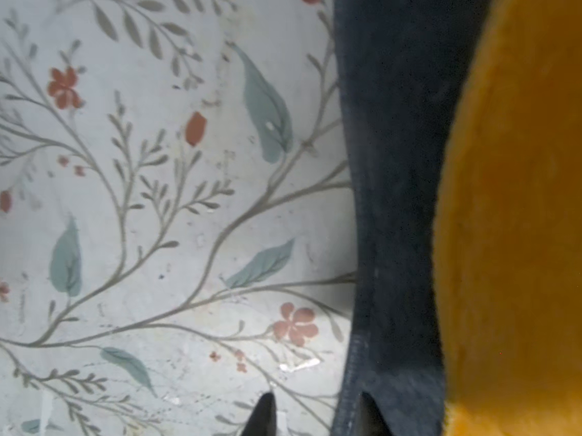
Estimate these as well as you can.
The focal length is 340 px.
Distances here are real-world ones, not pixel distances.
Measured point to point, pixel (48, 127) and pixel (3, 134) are 2.0 centimetres apart.
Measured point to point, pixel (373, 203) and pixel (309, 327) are 4.7 centimetres apart.
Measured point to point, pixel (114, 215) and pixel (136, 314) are 3.6 centimetres apart.
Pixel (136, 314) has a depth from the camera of 13.7 centimetres.
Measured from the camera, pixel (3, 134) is 13.2 centimetres away.
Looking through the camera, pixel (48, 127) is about 12.6 centimetres away.
